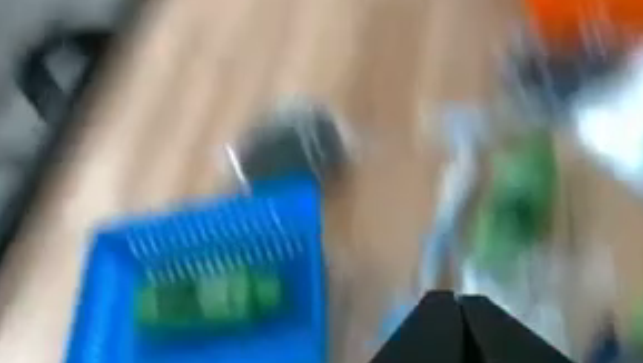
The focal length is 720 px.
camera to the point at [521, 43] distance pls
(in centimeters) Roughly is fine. Somewhere near 58 centimeters.
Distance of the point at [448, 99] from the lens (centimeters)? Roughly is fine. 57 centimeters, roughly.
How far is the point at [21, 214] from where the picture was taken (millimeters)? 600 millimeters from the camera.
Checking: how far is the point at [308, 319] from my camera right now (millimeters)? 455 millimeters.
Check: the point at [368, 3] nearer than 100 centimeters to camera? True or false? True
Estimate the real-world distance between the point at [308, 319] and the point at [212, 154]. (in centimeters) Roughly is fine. The distance is about 20 centimeters.
